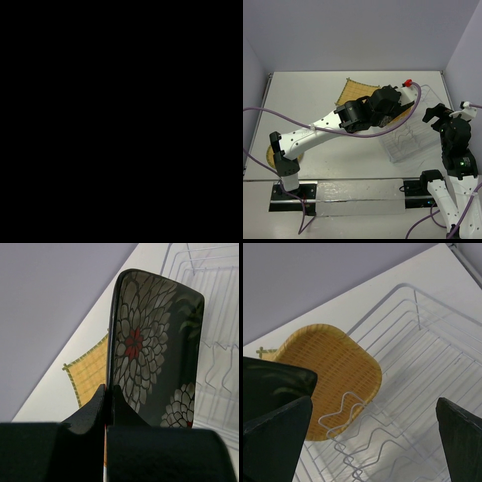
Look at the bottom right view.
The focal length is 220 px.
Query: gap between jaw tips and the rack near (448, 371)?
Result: Around 31.6 centimetres, I'd say.
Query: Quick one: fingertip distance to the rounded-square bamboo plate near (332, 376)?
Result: About 23.9 centimetres straight-line.
